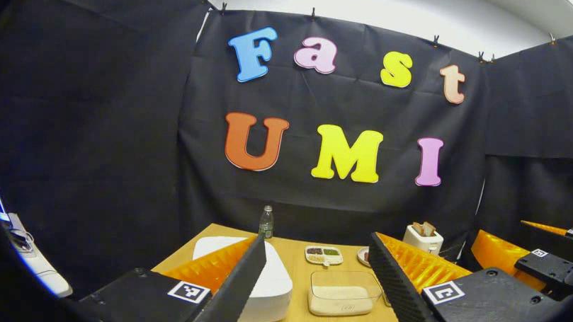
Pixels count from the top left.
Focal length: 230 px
Can you tell if the white rice cooker at column 270, row 288 is closer to the camera than the surface at column 398, row 138? True or false? true
Work out how far the surface at column 214, row 138 is from the camera's viewpoint. I need it in cm. 110.6 cm.
Tell me the distance from the viewpoint to the surface at column 413, row 148. I need it in cm. Around 99.2 cm.
Camera distance of the surface at column 159, row 164? I need it in cm. Estimated at 96.2 cm.
How far is the surface at column 186, row 49 from where the picture was taken? I need it in cm. I'd estimate 98.1 cm.
